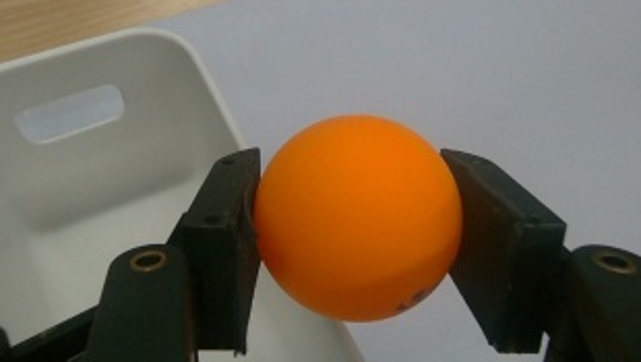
> Camera distance of pixel (83,79)? [centimetres] Answer in JSON.
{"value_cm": 16.8}
> From this vantage point, how far off is pixel (377,325)? [centimetres] Answer in JSON.
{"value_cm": 22.6}
> Estimate the distance from the camera to pixel (478,40). [centimetres] Answer in JSON.
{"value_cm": 32.6}
> Distance to pixel (621,199) exceeds distance to pixel (240,147) by how much? [centimetres] Answer in JSON.
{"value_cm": 13.3}
> Quick check: how far is pixel (19,164) from pixel (404,61)? [centimetres] Answer in JSON.
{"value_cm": 23.4}
> Which one is more in the foreground, pixel (19,164) or pixel (404,61)? Answer in JSON.
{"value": "pixel (19,164)"}
> What is the direct line distance between pixel (377,325) and pixel (478,40)? [centimetres] Answer in JSON.
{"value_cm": 21.8}
